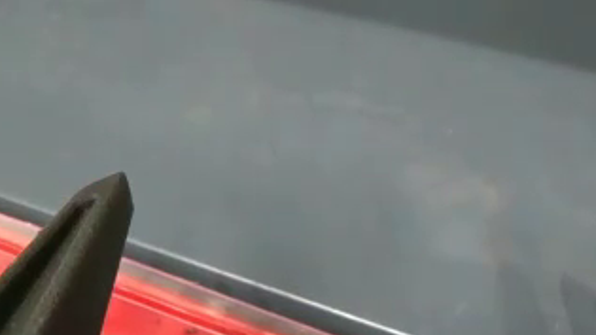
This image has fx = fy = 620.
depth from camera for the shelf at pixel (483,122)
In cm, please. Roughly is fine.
21 cm
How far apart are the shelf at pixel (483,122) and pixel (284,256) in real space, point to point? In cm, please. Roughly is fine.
8 cm
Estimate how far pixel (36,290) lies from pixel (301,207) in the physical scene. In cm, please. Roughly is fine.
10 cm
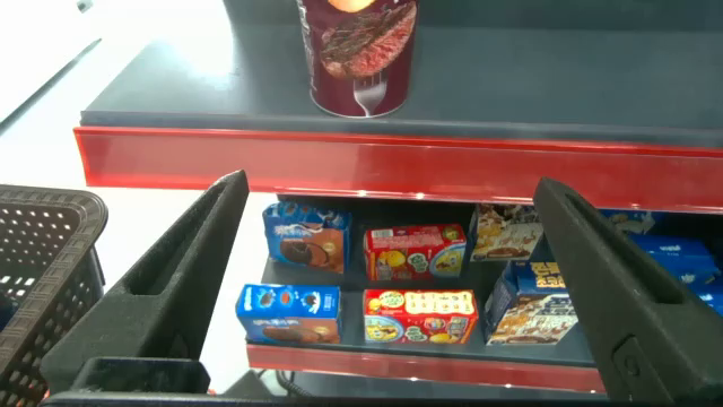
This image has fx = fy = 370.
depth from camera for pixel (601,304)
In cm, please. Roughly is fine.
9 cm
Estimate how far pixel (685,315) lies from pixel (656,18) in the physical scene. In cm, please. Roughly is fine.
35 cm
